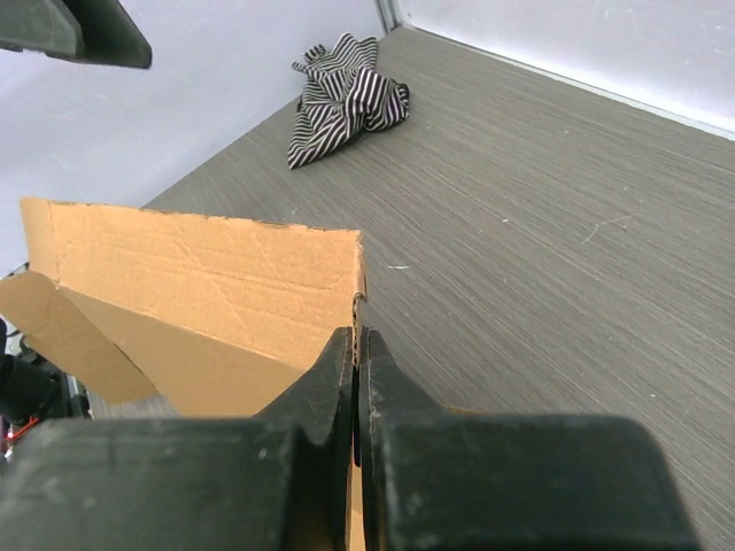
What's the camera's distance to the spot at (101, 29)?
25.5 cm.
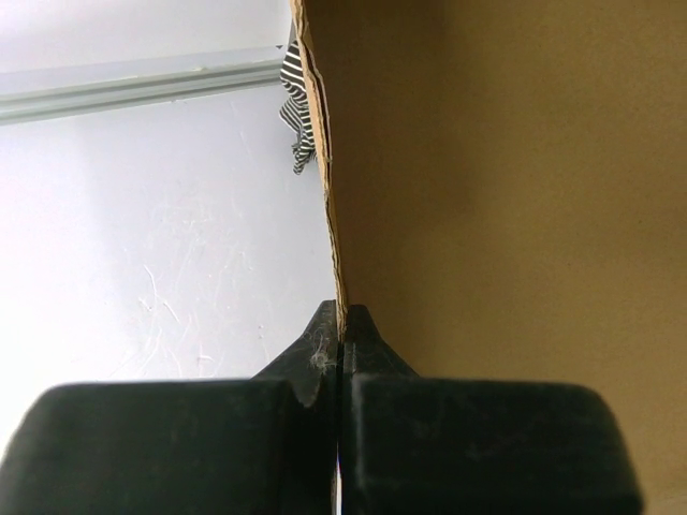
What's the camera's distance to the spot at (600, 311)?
18.7 cm.
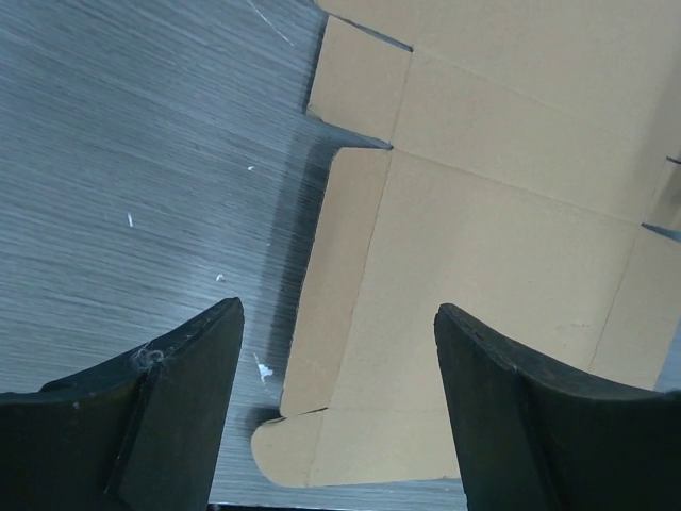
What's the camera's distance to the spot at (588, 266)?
34.7 cm.
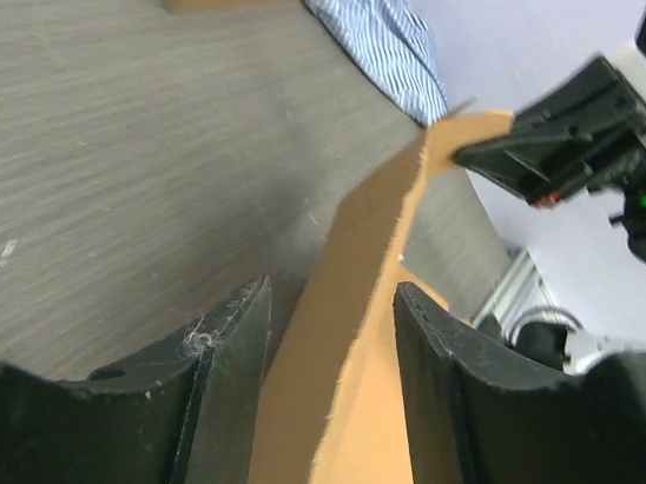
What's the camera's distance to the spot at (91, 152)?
41.4 cm.
